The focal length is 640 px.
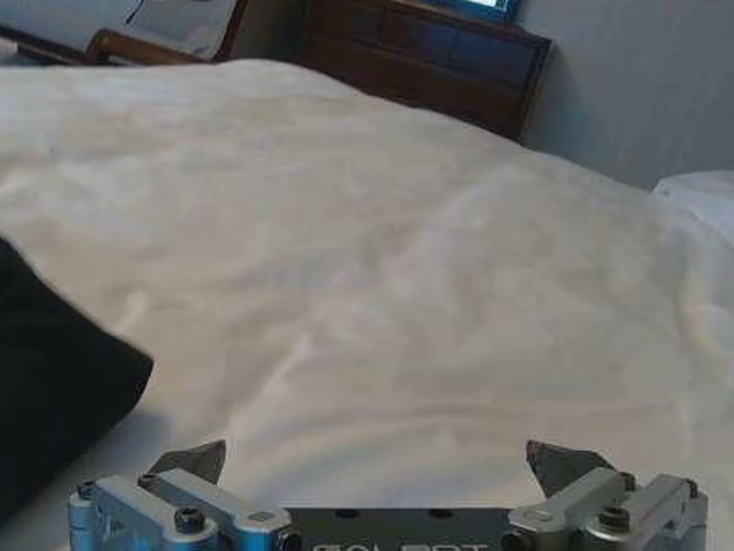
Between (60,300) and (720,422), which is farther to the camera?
(720,422)

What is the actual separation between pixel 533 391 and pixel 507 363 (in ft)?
0.10

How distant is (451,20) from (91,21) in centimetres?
184.8

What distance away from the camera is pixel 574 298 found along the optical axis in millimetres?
561

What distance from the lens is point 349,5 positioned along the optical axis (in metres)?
2.98

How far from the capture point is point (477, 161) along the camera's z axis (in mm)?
1051

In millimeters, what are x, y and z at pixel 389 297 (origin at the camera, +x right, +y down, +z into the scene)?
(17, 17, 485)

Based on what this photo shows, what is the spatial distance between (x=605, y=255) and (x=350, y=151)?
357 mm

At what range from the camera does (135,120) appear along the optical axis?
724mm

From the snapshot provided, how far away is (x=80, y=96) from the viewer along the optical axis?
772 mm

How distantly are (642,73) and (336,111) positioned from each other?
8.225 feet

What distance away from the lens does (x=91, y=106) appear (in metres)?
0.73

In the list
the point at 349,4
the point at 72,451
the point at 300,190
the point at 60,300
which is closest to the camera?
the point at 72,451

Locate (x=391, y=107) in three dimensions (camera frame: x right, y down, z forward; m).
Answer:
(0.051, -0.351, 1.351)

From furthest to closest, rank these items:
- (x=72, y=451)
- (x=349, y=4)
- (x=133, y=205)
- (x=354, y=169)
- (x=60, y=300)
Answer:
(x=349, y=4) > (x=354, y=169) > (x=133, y=205) > (x=60, y=300) > (x=72, y=451)

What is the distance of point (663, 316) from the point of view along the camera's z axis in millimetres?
582

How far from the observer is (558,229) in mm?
741

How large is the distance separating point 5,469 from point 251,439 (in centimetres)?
10.9

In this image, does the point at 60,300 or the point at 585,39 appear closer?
the point at 60,300

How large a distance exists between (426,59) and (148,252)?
2.69 metres

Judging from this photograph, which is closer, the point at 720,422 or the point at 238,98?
the point at 720,422

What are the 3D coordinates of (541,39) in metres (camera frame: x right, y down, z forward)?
(0.747, -1.006, 2.773)

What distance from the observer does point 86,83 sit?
0.88 metres
